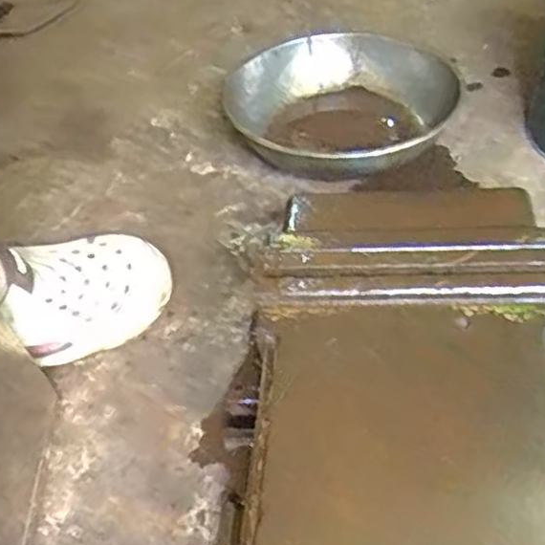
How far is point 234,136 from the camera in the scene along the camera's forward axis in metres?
0.779

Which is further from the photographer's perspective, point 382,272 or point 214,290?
point 214,290

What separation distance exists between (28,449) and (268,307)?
0.738 ft

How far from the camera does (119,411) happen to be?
0.566 meters

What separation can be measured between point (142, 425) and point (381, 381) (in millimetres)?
237

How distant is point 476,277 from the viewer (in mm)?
426

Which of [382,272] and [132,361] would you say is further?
[132,361]

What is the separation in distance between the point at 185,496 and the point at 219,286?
20.5cm

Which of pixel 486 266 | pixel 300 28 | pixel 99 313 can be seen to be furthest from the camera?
pixel 300 28

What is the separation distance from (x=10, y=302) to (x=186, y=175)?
10.98 inches

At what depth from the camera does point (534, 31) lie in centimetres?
78.6

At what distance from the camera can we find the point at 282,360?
0.414 metres

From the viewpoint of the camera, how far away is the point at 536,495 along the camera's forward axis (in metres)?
0.335

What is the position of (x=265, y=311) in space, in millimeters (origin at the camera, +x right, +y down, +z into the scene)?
(-4, 25, 437)

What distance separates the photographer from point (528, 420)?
367 mm

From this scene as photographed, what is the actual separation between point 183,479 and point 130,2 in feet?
2.799

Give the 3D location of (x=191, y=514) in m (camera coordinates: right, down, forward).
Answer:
(-0.058, 0.176, 0.492)

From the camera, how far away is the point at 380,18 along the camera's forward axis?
976 mm

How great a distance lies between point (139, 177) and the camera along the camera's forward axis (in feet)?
2.557

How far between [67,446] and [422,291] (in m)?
0.311

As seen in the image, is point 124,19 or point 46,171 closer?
point 46,171

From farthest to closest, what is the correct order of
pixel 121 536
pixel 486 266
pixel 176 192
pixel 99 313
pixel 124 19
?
pixel 124 19
pixel 176 192
pixel 99 313
pixel 121 536
pixel 486 266

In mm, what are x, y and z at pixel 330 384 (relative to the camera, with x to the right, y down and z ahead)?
(35, 67, 400)
